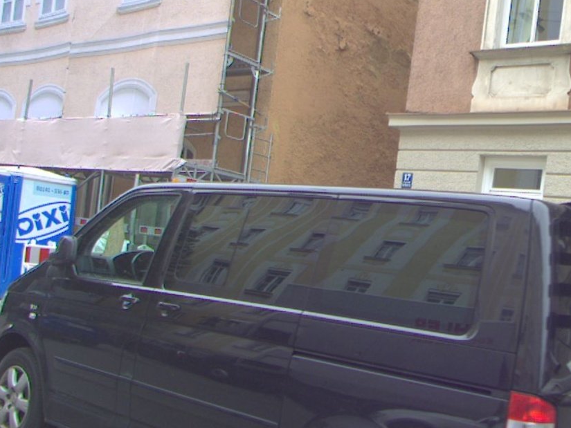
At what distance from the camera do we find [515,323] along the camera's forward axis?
2597 mm

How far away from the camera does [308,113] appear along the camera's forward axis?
14371 millimetres

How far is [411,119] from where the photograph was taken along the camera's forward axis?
11.1 m

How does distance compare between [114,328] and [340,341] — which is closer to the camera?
[340,341]

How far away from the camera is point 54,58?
16.7m

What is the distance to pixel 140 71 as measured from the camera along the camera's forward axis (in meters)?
14.4

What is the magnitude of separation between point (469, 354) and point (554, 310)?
38 cm

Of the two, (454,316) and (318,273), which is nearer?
(454,316)

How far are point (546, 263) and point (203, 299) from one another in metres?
1.98

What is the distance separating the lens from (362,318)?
3069mm

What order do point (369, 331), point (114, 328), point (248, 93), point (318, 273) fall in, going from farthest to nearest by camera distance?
point (248, 93) → point (114, 328) → point (318, 273) → point (369, 331)

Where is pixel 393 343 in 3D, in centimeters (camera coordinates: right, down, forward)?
(46, 53, 288)

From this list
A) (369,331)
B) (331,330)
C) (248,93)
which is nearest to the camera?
(369,331)

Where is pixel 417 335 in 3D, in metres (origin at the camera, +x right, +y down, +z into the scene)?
(0.58, 0.51, 2.93)

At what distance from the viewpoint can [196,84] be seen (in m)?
13.1

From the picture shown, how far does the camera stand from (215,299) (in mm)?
3815

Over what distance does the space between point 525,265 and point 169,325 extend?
219cm

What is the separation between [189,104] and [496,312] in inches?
434

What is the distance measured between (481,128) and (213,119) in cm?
642

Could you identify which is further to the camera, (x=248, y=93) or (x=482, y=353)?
(x=248, y=93)

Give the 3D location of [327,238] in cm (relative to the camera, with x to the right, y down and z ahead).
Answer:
(21, 12, 345)

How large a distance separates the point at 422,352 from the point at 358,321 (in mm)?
306

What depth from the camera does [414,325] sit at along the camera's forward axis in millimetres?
2797
